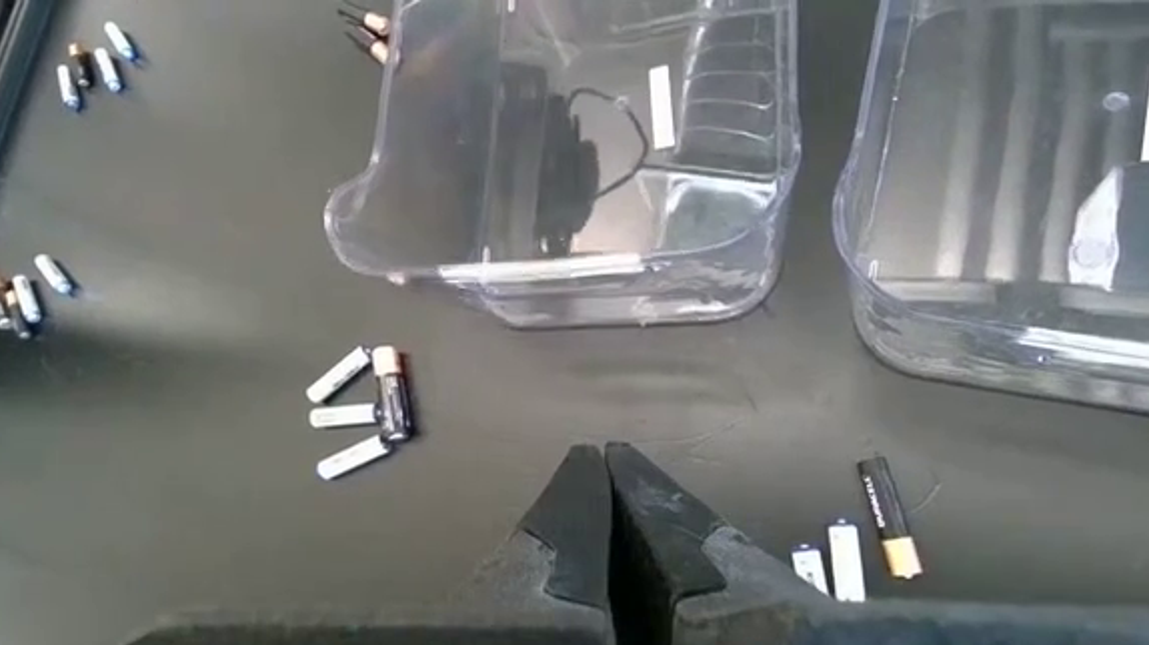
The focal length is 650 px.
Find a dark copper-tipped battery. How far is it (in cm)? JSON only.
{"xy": [875, 473], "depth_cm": 24.8}
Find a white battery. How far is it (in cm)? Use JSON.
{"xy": [373, 449], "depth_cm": 33.8}
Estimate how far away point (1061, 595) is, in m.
0.223
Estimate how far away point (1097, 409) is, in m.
0.231
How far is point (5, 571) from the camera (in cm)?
43.6
